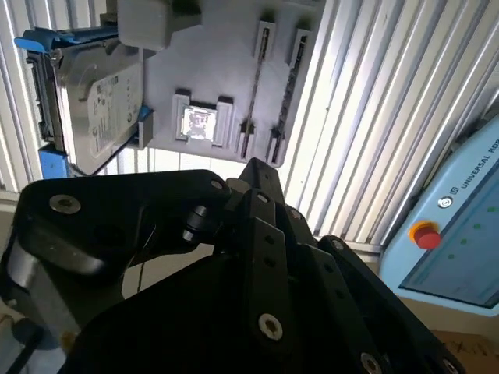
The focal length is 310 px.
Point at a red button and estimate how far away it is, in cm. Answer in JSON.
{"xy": [425, 234], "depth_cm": 38.1}
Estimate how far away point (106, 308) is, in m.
0.066
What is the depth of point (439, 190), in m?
0.367
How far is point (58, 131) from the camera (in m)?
0.206
